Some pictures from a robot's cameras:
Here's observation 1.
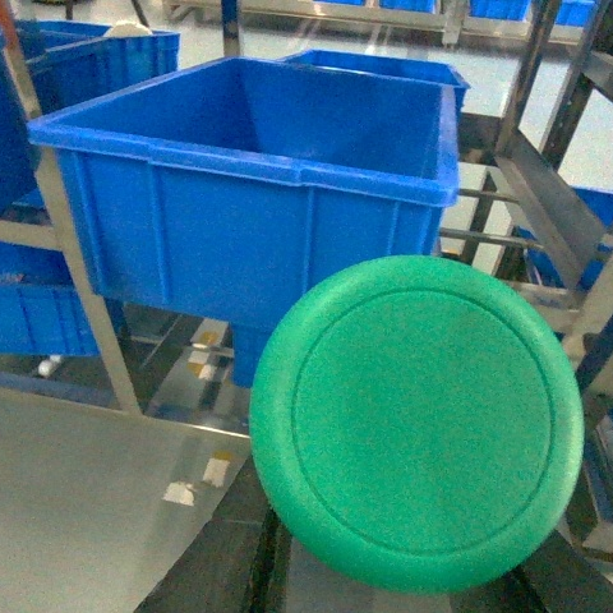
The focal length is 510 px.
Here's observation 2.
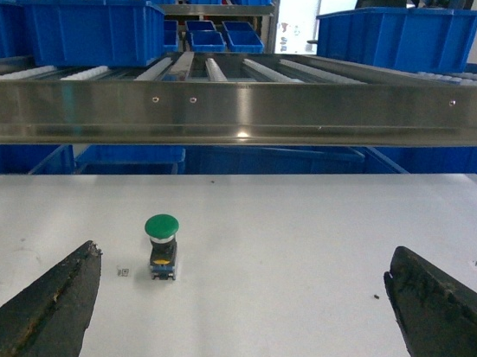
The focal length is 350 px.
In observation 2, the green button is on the left.
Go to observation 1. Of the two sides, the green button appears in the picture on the right.
